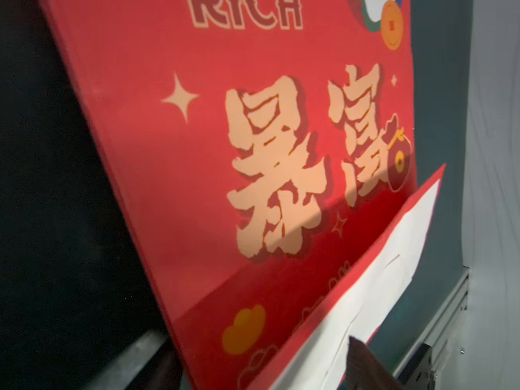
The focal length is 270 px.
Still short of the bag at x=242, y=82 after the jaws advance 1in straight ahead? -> Yes
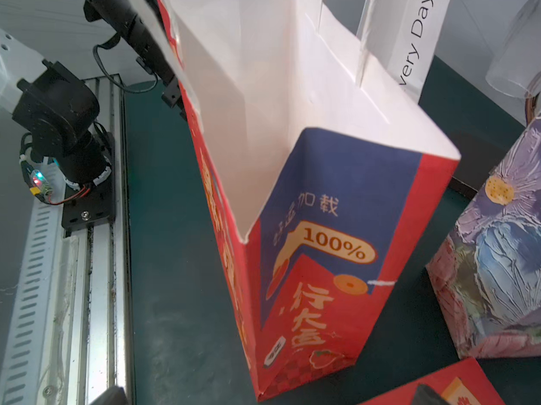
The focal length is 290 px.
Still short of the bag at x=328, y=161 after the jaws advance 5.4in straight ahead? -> No
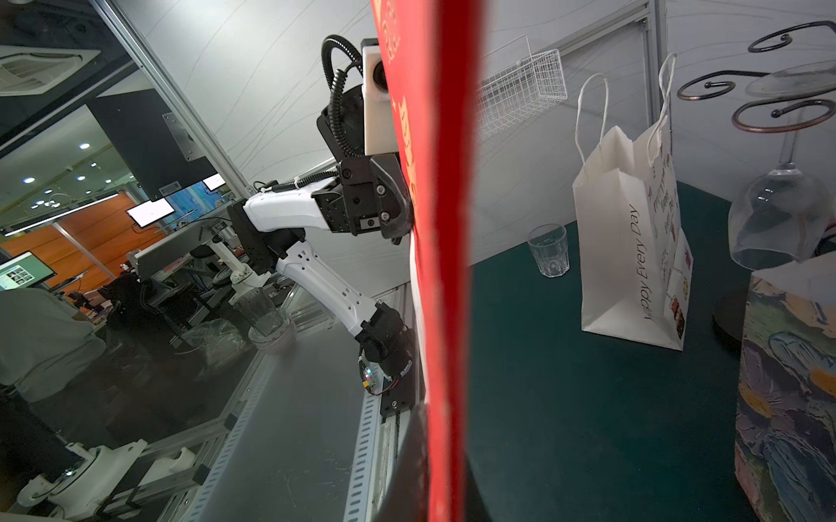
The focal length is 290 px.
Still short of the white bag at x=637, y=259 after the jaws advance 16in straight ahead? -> No
